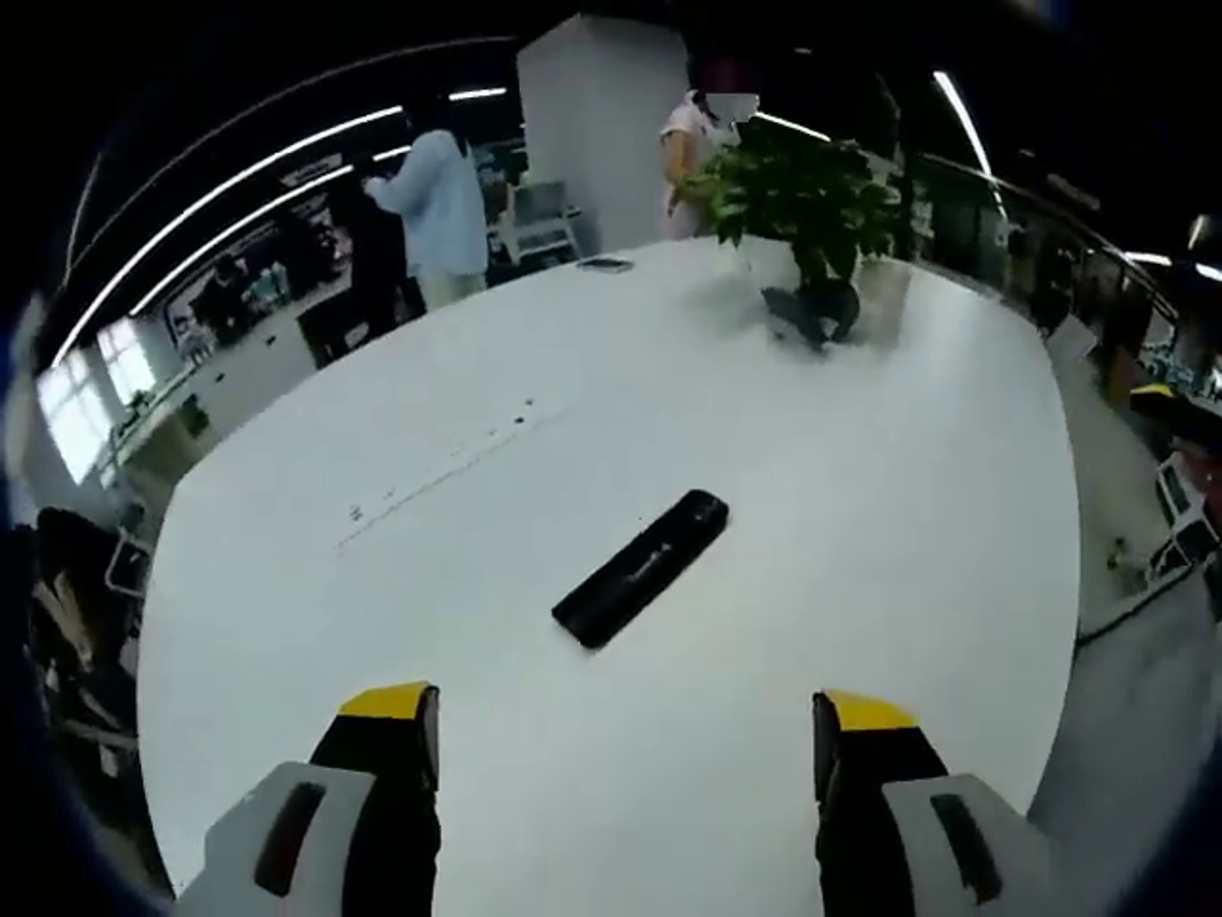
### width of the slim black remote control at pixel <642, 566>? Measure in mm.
40 mm.

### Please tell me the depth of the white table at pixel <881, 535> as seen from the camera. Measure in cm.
28.5 cm.

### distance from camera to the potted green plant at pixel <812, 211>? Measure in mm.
442 mm.

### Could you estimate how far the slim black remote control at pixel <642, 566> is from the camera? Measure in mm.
272 mm.

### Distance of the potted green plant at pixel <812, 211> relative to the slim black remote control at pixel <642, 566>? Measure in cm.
54.8 cm.

